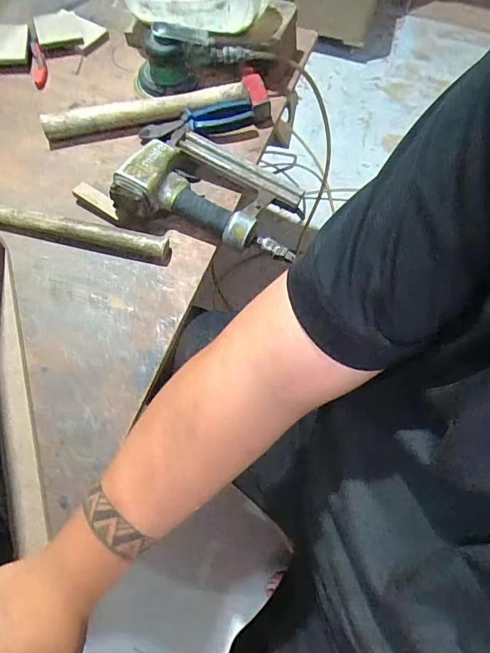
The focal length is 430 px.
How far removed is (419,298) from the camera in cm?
23.1

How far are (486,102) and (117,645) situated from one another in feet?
3.199

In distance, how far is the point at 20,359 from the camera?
0.490 metres

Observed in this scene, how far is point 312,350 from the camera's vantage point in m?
0.271

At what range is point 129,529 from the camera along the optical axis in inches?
12.57

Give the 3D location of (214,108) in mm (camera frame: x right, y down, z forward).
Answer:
(-48, -337, 656)

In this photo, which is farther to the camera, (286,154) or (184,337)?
(286,154)

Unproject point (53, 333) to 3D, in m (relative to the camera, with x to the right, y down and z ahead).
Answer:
(-0.232, 0.008, 0.515)

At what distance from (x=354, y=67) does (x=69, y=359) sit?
1531 mm

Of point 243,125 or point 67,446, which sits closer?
point 67,446

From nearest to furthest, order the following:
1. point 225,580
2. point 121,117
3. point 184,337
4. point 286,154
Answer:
point 184,337, point 121,117, point 225,580, point 286,154

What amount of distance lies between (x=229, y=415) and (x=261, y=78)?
0.614m

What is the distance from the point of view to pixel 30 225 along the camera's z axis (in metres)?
0.558

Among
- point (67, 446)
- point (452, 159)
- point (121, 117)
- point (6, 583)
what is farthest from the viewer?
point (121, 117)

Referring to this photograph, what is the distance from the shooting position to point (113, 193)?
0.556m

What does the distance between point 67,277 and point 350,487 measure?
1.401 feet

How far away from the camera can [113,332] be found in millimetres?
520

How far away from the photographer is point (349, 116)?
1401 millimetres

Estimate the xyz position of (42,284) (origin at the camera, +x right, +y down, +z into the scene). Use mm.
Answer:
(-257, -54, 540)

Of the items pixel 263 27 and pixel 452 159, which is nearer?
pixel 452 159

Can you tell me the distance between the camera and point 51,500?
0.439m

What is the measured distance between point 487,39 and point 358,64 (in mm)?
521

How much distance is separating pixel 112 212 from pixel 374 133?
1.144 meters
